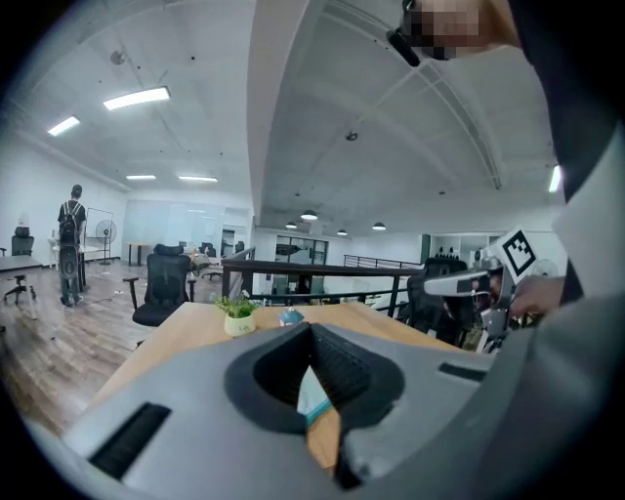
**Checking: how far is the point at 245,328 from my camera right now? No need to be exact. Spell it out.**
fifty-three centimetres

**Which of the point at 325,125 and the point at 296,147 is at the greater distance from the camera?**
the point at 296,147

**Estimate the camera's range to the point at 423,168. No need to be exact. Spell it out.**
two hundred seventy-nine centimetres

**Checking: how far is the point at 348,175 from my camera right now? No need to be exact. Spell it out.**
three hundred seventy-five centimetres

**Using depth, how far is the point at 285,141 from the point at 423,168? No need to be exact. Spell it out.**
three hundred twenty-seven centimetres

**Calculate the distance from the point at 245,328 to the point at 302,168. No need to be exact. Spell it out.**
four hundred three centimetres

